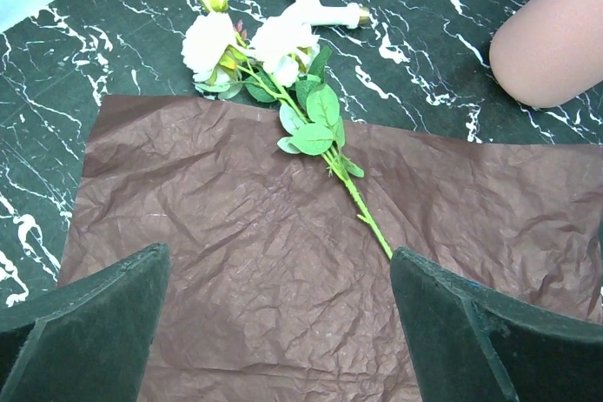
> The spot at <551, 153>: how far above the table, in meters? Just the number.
0.04
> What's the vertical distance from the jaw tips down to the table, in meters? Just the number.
0.23
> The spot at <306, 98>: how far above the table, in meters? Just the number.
0.04
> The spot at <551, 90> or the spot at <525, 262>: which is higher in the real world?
spot at <551, 90>
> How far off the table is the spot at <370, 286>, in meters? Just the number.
0.00
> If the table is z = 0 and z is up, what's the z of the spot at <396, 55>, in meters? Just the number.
0.00
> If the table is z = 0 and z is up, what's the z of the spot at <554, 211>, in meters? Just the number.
0.03
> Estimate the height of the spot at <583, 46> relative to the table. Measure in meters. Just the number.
0.10
